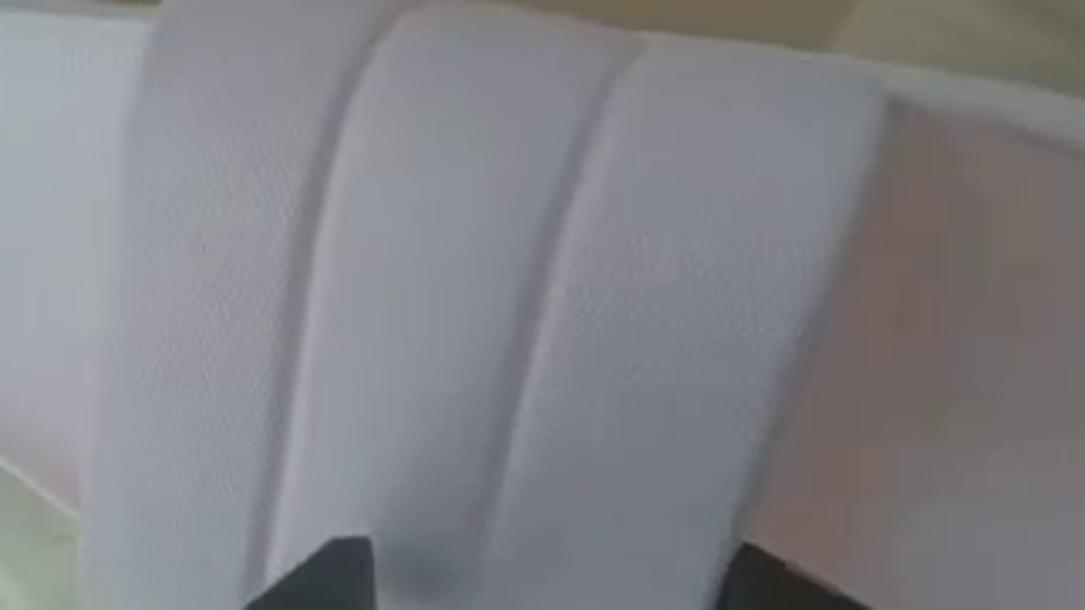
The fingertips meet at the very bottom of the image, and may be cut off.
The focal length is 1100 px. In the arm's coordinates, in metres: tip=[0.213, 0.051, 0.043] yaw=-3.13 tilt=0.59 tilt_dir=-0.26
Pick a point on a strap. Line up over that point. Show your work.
Strap: pixel (480, 234)
Where the gripper would land: (573, 584)
Error right in the picture ≈ -0.008 m
Error up in the picture ≈ 0.034 m
Picture right, in the arm's axes = (cos(yaw), sin(yaw)) = (cos(-3.13), sin(-3.13)) = (-1.000, -0.012)
Picture up, in the arm's axes = (-sin(yaw), cos(yaw)) = (0.012, -1.000)
Move = error right * picture right + error up * picture up = -0.008 * (-1.000, -0.012) + 0.034 * (0.012, -1.000) = (0.008, -0.034) m
Goal = tip + move = (0.213, 0.051) + (0.008, -0.034) = (0.221, 0.017) m
Length of the move = sqrt(0.008^2 + (-0.034)^2) = 0.035 m
Lined up to begin with (within 0.02 m)? 0.035 >= 0.02, so no
